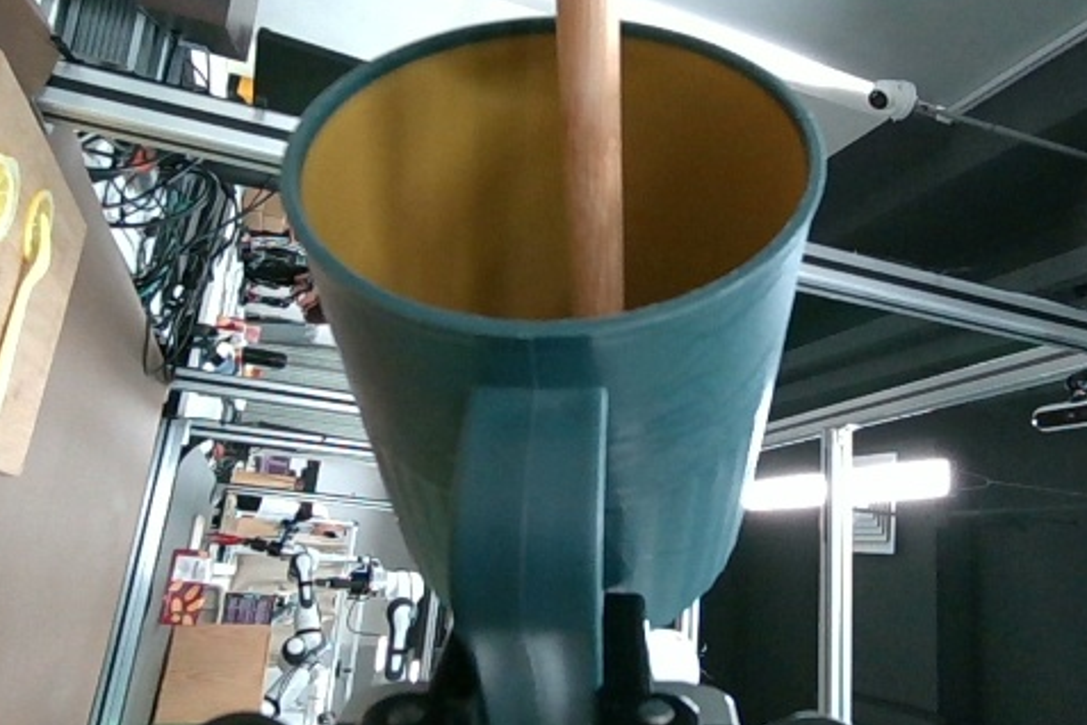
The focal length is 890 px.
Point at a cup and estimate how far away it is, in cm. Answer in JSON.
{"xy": [566, 459], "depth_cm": 10.0}
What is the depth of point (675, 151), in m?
0.16
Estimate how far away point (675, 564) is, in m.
0.14
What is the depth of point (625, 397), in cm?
10.9
